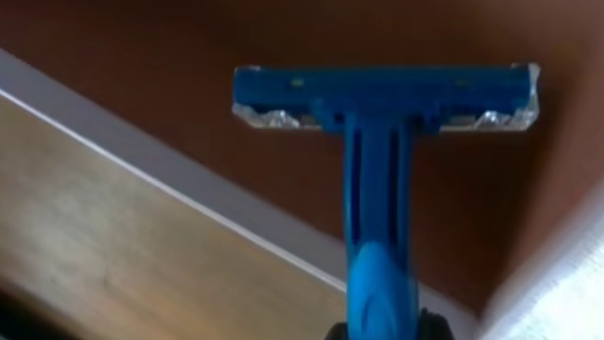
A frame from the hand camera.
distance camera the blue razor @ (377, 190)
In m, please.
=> 0.09 m
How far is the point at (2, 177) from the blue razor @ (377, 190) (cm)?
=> 28 cm
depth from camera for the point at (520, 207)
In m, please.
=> 0.16 m
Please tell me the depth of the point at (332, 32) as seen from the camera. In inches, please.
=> 8 in
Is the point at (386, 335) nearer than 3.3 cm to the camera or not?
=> no
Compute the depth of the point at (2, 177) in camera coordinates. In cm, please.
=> 31 cm
